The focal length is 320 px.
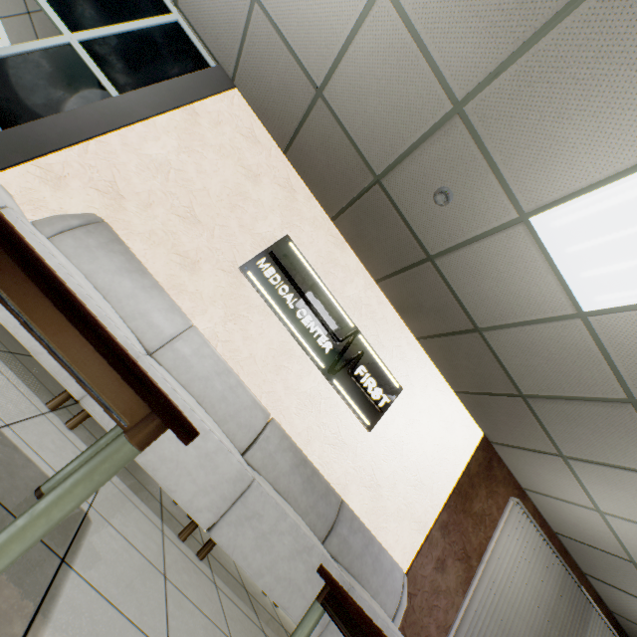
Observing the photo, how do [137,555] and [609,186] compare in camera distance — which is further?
[609,186]

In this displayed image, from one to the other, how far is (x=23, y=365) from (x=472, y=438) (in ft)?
16.9

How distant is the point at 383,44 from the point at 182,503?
369 centimetres

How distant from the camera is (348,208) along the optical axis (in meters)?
3.81

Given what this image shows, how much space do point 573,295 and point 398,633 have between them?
127 inches

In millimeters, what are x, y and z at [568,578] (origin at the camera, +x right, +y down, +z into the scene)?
(3877, 4032, 4934)

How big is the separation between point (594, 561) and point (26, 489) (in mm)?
7161

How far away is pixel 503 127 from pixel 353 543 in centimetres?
397

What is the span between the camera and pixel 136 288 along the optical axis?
2.80m

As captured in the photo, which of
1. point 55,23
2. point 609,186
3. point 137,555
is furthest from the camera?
point 55,23

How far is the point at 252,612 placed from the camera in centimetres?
225

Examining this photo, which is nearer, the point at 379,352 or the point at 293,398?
the point at 293,398

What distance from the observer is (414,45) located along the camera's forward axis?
2.36m

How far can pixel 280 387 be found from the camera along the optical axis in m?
3.50

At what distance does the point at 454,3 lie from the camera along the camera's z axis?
6.79 feet

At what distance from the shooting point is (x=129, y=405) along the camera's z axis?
0.80m

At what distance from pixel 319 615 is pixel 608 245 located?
2.97 meters

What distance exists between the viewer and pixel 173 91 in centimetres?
347

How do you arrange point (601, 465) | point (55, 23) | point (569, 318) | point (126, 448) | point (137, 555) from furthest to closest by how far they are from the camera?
1. point (601, 465)
2. point (55, 23)
3. point (569, 318)
4. point (137, 555)
5. point (126, 448)

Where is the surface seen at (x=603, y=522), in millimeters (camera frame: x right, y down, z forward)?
(3735, 2666, 4172)

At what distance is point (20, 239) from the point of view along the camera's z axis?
703 millimetres

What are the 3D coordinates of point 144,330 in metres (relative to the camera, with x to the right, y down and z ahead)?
(-1.49, 0.11, 2.73)

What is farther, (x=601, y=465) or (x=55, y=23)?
(x=601, y=465)
